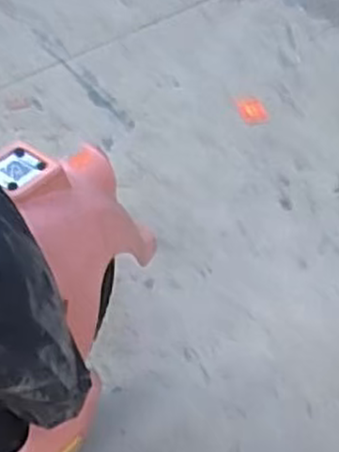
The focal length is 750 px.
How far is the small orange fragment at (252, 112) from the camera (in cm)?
142.8
